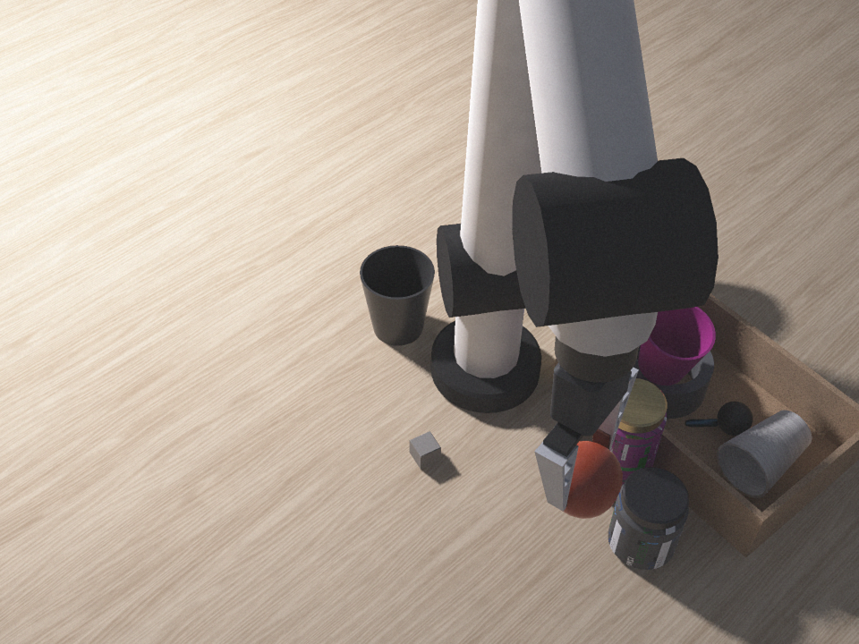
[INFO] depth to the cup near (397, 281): 134 cm
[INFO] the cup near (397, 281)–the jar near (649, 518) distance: 45 cm
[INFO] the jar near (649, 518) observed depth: 107 cm
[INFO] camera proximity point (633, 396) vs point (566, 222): Point (566, 222)
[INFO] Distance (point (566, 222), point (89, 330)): 86 cm
